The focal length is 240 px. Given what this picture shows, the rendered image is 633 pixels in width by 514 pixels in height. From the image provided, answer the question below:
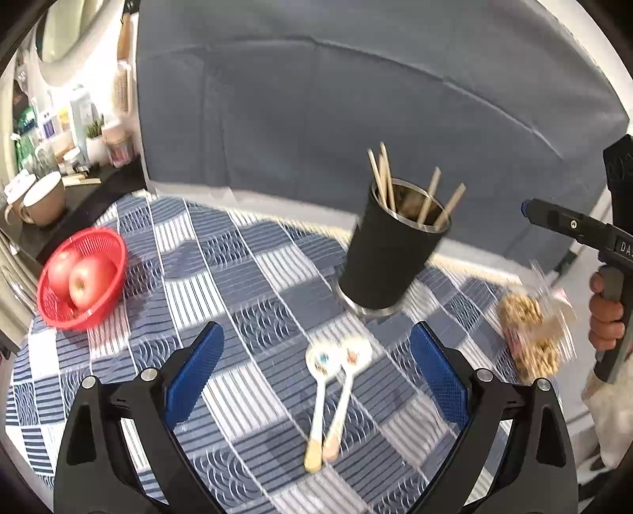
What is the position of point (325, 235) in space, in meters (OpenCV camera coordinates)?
(0.019, -0.038, 0.432)

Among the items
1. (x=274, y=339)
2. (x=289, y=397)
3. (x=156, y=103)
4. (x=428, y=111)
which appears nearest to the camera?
(x=289, y=397)

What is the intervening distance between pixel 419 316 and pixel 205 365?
331 mm

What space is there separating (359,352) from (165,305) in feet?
0.86

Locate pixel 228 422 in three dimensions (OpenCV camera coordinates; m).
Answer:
(-0.092, 0.175, 0.201)

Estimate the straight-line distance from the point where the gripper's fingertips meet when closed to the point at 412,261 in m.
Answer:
0.17

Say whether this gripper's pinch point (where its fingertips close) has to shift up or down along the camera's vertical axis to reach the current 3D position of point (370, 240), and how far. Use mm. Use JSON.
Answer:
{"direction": "up", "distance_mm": 52}

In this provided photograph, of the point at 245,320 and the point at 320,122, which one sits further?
the point at 320,122

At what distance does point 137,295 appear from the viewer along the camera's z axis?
0.902ft

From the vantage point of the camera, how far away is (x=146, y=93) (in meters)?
0.32

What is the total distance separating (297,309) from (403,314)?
158 mm

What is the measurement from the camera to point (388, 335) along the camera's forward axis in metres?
0.31

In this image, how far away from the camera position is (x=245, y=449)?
0.604 feet

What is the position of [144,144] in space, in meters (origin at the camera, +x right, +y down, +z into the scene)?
(-0.385, -0.253, 0.407)

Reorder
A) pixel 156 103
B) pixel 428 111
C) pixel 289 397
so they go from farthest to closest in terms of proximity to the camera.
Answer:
pixel 156 103, pixel 428 111, pixel 289 397

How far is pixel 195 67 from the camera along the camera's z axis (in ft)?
0.95

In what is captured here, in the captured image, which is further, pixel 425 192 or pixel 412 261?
pixel 425 192

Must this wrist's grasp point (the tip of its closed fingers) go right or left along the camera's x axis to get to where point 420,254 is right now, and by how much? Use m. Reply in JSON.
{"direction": "right", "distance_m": 0.116}

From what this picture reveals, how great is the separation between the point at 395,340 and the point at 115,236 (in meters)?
0.43

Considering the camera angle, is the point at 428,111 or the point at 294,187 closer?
the point at 428,111

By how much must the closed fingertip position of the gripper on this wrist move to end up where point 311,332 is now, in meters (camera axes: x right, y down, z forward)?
(-0.005, 0.061, 0.169)

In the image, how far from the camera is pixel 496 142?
31.0 cm

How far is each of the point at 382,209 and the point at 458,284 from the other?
290mm

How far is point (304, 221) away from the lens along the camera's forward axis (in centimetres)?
45.7

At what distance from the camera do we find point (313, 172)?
430mm

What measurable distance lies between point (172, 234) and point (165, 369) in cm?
36.0

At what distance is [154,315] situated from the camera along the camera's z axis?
26.4 centimetres
